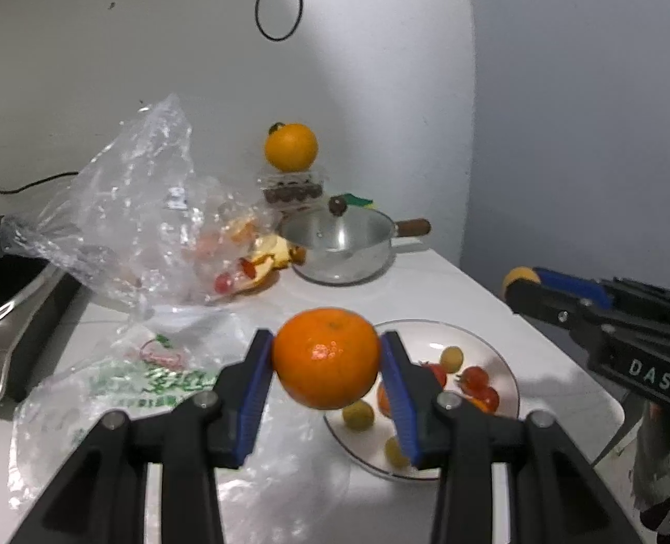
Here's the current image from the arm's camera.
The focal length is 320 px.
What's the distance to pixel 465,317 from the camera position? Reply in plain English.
Depth: 15.0 in.
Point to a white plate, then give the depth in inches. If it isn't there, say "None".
503,366, 10.4 in
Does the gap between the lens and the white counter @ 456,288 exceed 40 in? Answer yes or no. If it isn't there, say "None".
no
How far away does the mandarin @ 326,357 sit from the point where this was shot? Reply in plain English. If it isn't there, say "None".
4.0 in from the camera.
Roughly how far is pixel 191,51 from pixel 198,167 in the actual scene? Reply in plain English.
approx 9.9 in
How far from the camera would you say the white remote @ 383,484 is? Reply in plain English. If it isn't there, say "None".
None
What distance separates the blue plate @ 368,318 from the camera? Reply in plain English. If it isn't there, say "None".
None
